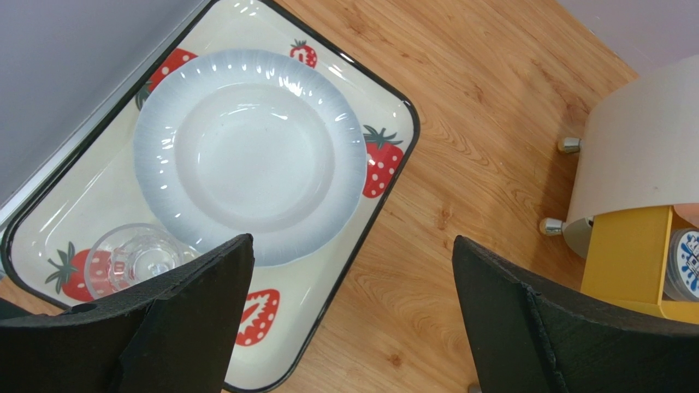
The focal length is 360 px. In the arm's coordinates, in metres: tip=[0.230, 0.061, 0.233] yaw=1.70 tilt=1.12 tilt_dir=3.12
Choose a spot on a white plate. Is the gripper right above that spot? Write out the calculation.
White plate: pixel (251, 149)
Spot straight below the gripper: (290, 261)
Gap right in the picture ≈ -0.042 m
Gap up in the picture ≈ 0.110 m
Picture right, in the arm's axes = (cos(yaw), sin(yaw)) = (cos(1.70), sin(1.70)) = (-0.129, 0.992)
Picture up, in the arm's axes = (-sin(yaw), cos(yaw)) = (-0.992, -0.129)
Move = gap right * picture right + gap up * picture up = -0.042 * (-0.129, 0.992) + 0.110 * (-0.992, -0.129) = (-0.104, -0.056) m
Goal = tip + move = (0.230, 0.061) + (-0.104, -0.056) = (0.126, 0.005) m
Length of the move = sqrt((-0.104)^2 + (-0.056)^2) = 0.118 m
Lined up (within 0.02 m)? 0.118 >= 0.02, so no
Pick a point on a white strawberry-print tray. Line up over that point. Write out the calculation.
White strawberry-print tray: pixel (88, 201)
Spot straight below the gripper: (290, 261)
Gap right in the picture ≈ -0.177 m
Gap up in the picture ≈ 0.048 m
Picture right, in the arm's axes = (cos(yaw), sin(yaw)) = (cos(1.70), sin(1.70)) = (-0.129, 0.992)
Picture up, in the arm's axes = (-sin(yaw), cos(yaw)) = (-0.992, -0.129)
Move = gap right * picture right + gap up * picture up = -0.177 * (-0.129, 0.992) + 0.048 * (-0.992, -0.129) = (-0.025, -0.182) m
Goal = tip + move = (0.230, 0.061) + (-0.025, -0.182) = (0.205, -0.121) m
Length of the move = sqrt((-0.025)^2 + (-0.182)^2) = 0.184 m
Already lined up (within 0.02 m)? 0.184 >= 0.02, so no
